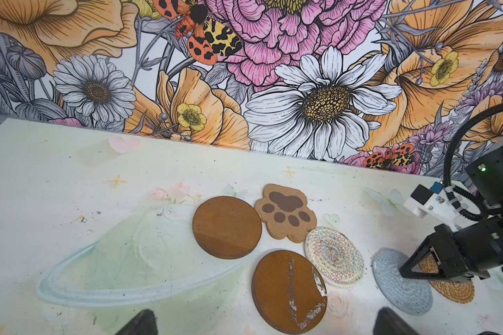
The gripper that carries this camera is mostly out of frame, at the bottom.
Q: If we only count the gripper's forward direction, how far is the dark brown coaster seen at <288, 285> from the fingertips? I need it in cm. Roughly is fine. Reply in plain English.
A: The gripper's remaining advance to be level with the dark brown coaster seen at <288, 285> is 18 cm.
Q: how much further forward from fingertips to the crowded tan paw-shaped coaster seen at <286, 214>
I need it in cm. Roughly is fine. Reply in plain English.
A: In the gripper's forward direction, the gap from the tips to the crowded tan paw-shaped coaster seen at <286, 214> measures 31 cm.
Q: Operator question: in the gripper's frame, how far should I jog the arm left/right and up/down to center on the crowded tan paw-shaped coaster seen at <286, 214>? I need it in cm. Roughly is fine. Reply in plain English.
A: In the end effector's frame, pointing the fingers straight at the crowded tan paw-shaped coaster seen at <286, 214> calls for a shift of 4 cm right and 15 cm down.
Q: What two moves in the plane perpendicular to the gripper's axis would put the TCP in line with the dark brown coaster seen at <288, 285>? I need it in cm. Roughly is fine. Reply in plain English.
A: Aligning the claw with the dark brown coaster seen at <288, 285> in the gripper's frame takes 3 cm right and 18 cm down.
